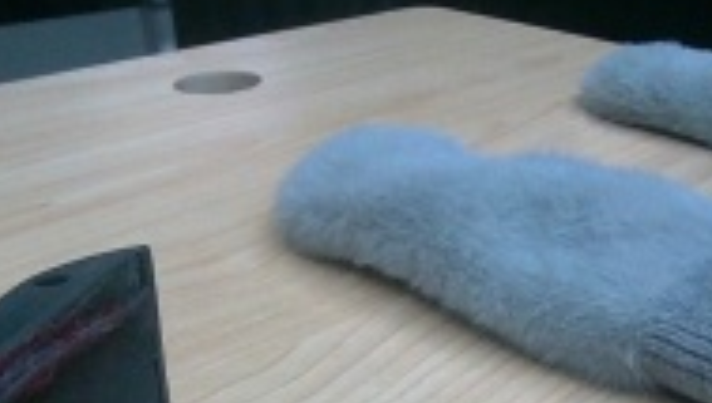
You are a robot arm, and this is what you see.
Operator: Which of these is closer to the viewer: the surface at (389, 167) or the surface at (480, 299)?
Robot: The surface at (480, 299)
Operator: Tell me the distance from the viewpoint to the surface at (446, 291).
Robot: 24 cm
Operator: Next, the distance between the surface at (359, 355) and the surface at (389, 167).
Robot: 7 cm
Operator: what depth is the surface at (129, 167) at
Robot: 38 cm
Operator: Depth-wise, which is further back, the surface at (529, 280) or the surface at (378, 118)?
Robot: The surface at (378, 118)
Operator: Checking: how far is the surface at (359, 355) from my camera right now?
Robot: 23 cm
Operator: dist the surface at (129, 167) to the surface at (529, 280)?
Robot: 22 cm
